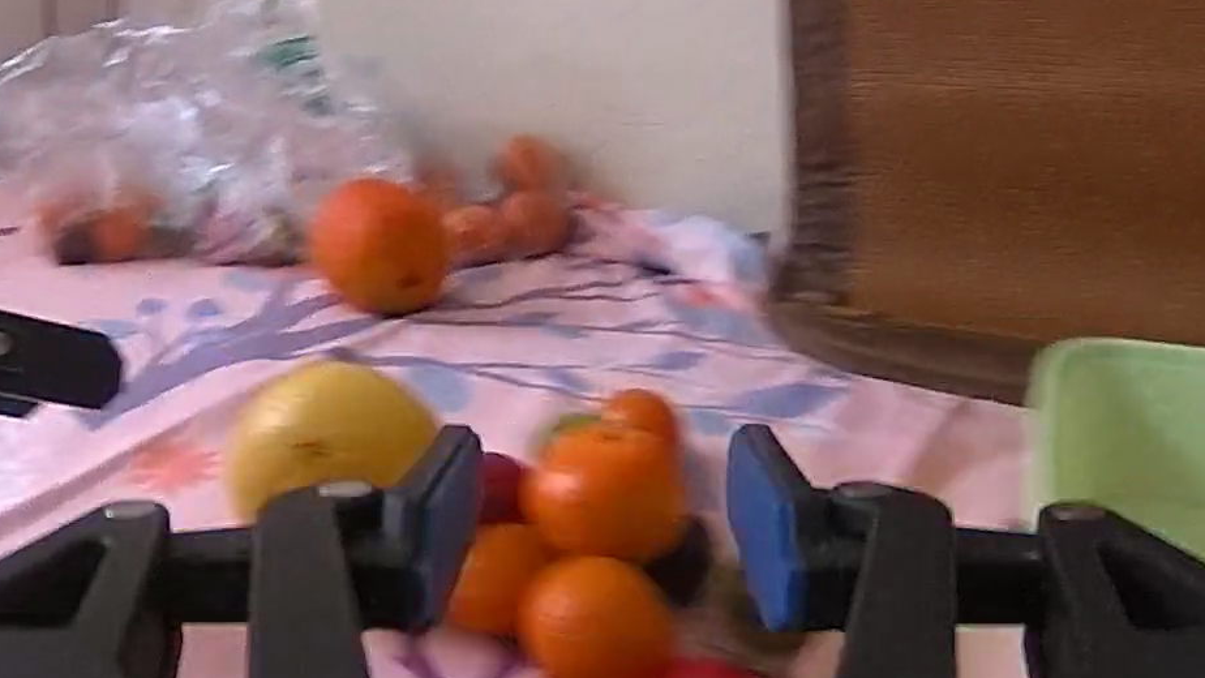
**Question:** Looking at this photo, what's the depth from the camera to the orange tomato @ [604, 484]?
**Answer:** 8.7 in

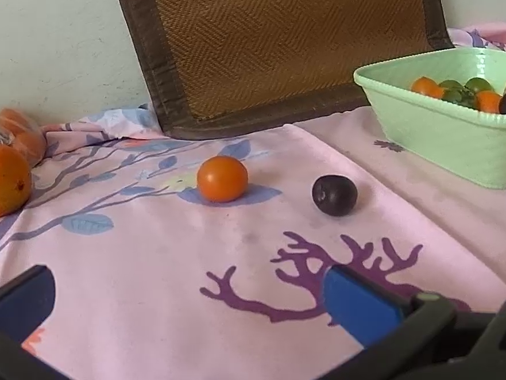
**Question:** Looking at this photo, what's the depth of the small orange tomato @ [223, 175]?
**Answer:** 10.6 in

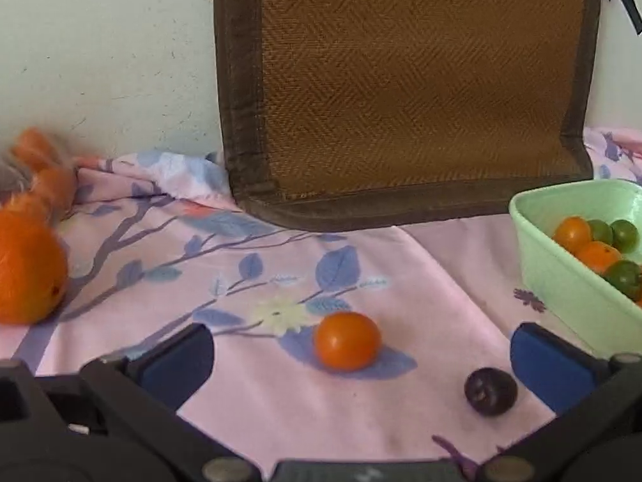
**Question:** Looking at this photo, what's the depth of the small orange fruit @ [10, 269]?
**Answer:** 7.5 in

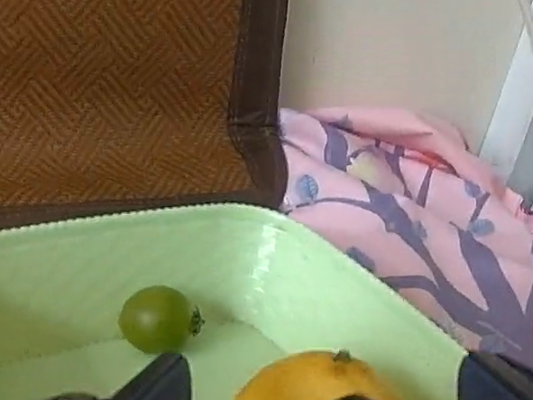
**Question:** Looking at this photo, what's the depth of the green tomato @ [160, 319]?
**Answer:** 10.2 in

